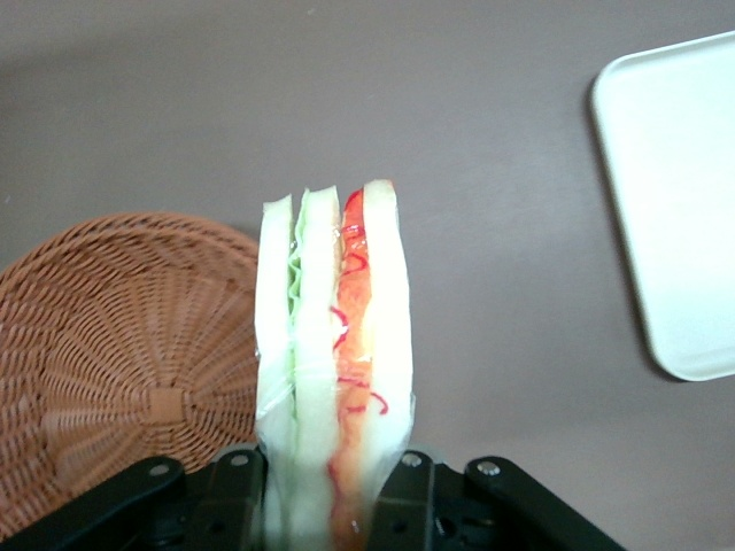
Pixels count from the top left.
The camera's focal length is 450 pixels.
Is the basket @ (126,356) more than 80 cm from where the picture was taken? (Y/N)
N.
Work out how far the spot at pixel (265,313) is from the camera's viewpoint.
12.3 cm.
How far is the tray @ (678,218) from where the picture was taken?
35.6 cm.
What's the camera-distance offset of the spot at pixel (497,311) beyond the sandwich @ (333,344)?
24.4 cm.
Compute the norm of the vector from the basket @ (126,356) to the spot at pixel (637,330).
40.7 cm.
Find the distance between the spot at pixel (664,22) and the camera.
36.2 cm.
